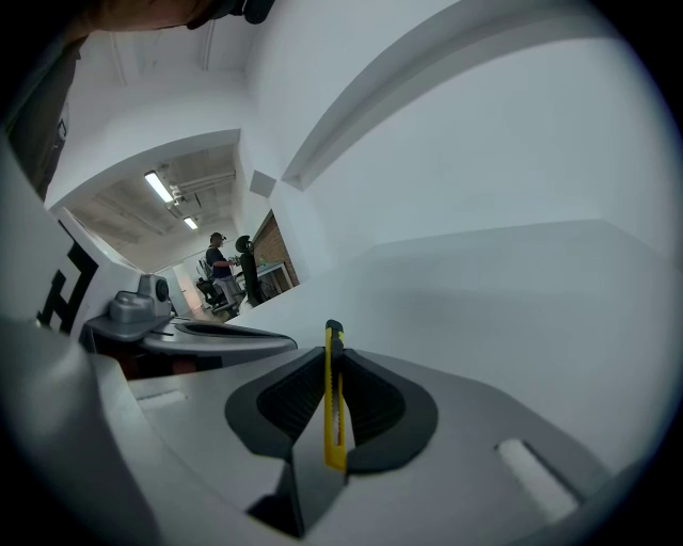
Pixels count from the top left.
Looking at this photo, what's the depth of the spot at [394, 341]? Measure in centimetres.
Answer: 22.2cm
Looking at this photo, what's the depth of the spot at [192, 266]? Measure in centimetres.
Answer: 459.4cm
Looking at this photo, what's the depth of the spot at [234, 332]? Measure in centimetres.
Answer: 10.5cm
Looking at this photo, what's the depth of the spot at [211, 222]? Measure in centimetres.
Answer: 476.3cm
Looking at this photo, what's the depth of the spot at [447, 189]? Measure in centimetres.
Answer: 52.5cm
